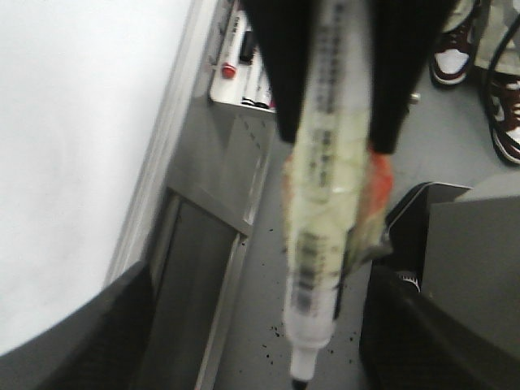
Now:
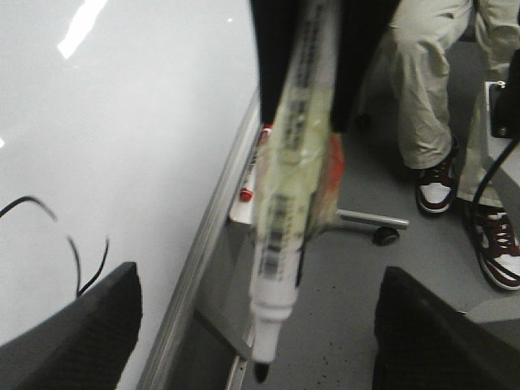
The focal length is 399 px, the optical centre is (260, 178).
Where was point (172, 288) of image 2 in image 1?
[133, 177]
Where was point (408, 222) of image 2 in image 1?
[419, 96]
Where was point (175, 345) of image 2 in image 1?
[141, 237]
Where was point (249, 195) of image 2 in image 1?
[233, 71]
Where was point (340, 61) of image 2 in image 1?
moved
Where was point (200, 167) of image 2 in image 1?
[154, 33]
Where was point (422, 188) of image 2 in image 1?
[438, 56]
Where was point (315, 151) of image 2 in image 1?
moved
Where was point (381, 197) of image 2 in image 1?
hidden
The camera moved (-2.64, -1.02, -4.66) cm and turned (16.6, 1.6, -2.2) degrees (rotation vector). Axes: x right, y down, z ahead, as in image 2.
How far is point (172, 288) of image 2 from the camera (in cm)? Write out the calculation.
Match in image 1: (133, 177)
Lens distortion: small
Without the rotation = (133, 177) rotated by (-16.6, -1.6, 2.2) degrees = (113, 291)
Disparity in x = 113 - 172 = -59 px
Pixels from centre = 113 - 260 = -147 px
Depth = (focal length * move right - pixels from centre * move ahead) / disparity = (399 * (-2.64) - (-147) * (-4.66)) / (-59) = (-1053.36 - 685.02) / (-59) = -1738.38 / (-59) = 29.5 cm
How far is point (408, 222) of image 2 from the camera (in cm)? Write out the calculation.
Match in image 1: (419, 96)
Lens distortion: small
Without the rotation = (419, 96) rotated by (-16.6, -1.6, 2.2) degrees = (405, 219)
Disparity in x = 405 - 408 = -3 px, too small to triangulate
Depth: about 114.6 cm
